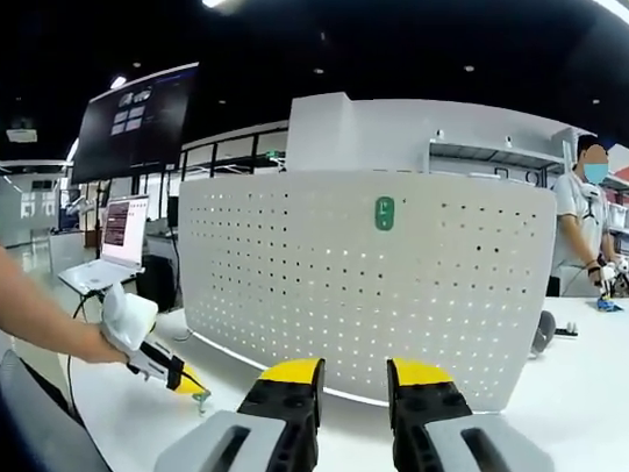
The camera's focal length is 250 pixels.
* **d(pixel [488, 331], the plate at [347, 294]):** 21.5 cm
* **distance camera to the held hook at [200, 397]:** 30.5 cm
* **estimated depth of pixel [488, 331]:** 25.6 cm
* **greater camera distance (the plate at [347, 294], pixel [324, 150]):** pixel [324, 150]
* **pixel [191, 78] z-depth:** 56.7 cm
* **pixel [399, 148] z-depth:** 260.9 cm
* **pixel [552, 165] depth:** 159.5 cm
